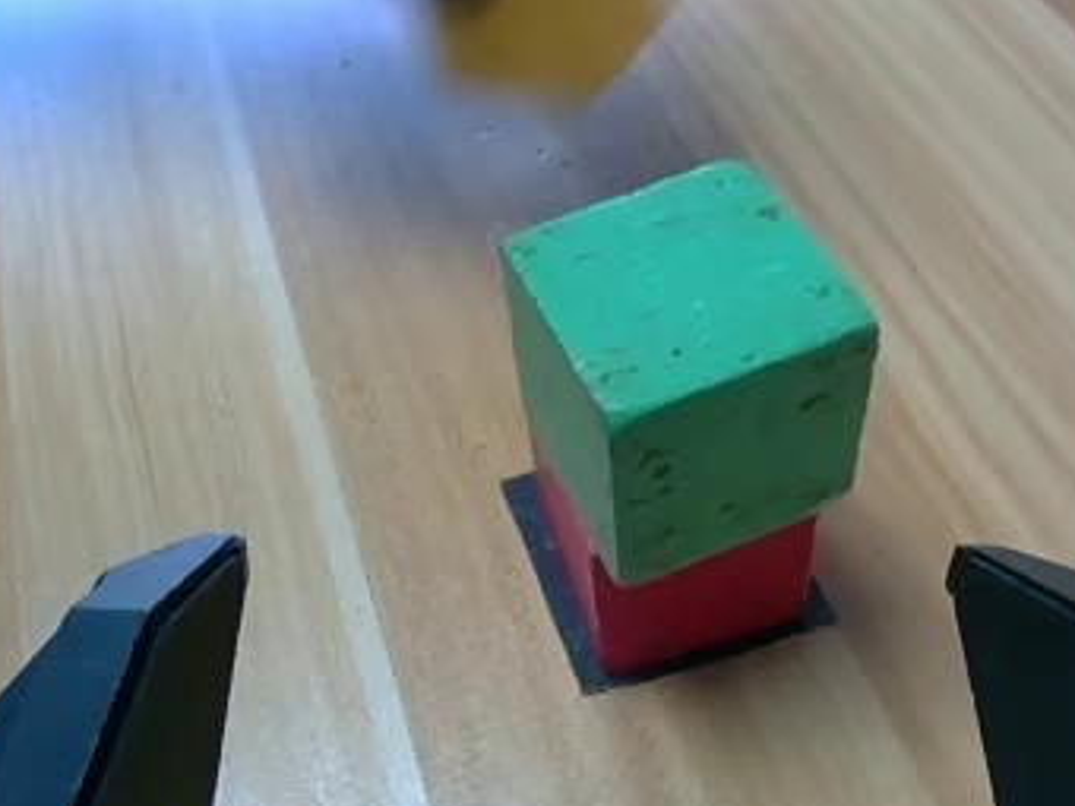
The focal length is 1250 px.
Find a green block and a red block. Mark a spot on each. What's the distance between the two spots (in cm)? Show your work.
Green block: at (690, 336), depth ~ 16.9 cm
Red block: at (747, 589), depth ~ 21.9 cm
Difference in the image plane ~ 4.1 cm
Depth difference = 21.9 - 16.9 = 5.0 cm
Total distance = sqrt(difference in the image plane**2 + depth difference**2) = sqrt(4.1**2 + 5.0**2) = 6.5 cm
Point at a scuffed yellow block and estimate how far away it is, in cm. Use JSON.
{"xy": [558, 20], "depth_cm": 36.8}
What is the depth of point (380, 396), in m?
0.28
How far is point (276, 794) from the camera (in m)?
0.23
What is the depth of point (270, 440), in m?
0.28
